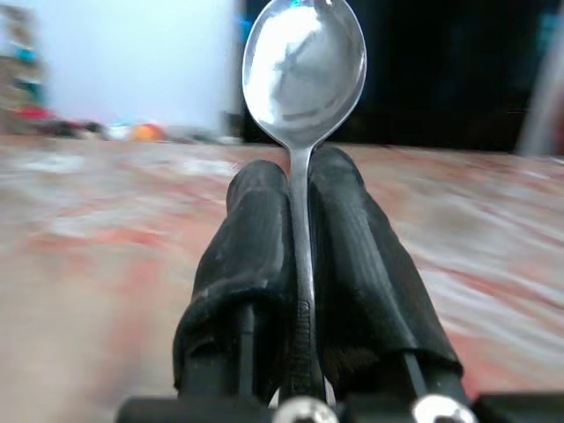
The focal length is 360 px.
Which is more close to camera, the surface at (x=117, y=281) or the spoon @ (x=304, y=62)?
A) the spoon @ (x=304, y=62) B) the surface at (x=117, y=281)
A)
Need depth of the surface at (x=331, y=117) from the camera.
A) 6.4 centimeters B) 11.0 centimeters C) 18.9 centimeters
B)
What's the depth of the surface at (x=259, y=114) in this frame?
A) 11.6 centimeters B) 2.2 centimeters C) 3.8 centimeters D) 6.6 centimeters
A)
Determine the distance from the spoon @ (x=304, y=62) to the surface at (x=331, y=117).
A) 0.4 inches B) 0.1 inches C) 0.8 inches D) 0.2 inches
C)
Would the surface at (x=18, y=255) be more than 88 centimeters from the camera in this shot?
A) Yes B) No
B)
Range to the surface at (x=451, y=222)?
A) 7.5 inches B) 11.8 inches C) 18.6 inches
C)
